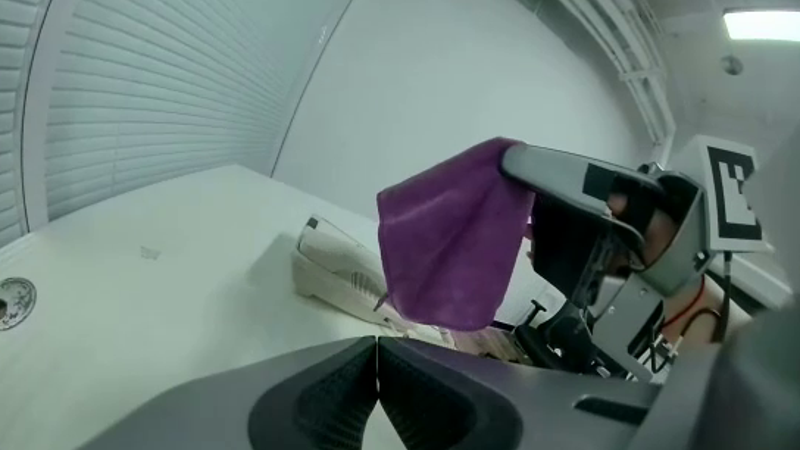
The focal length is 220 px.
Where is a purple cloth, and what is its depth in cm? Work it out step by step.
Pixel: (452, 228)
Endpoints: (382, 251), (525, 227)
Size in pixels = √((525 - 382)² + (251 - 227)²) = 145 px
Physical size ≈ 11.6 cm
Depth = focal length · physical size / size in pixels = 220 · 11.6 / 145 = 17.6 cm
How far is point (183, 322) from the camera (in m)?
0.174
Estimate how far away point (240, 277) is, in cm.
27.5
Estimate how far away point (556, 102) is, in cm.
139.0
